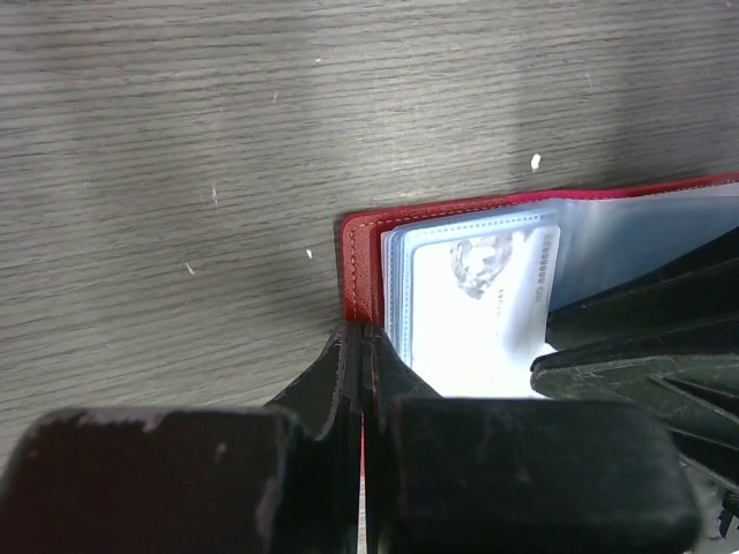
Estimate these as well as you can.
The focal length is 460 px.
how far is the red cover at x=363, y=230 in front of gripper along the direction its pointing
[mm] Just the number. 19
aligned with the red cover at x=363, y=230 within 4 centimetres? Yes.
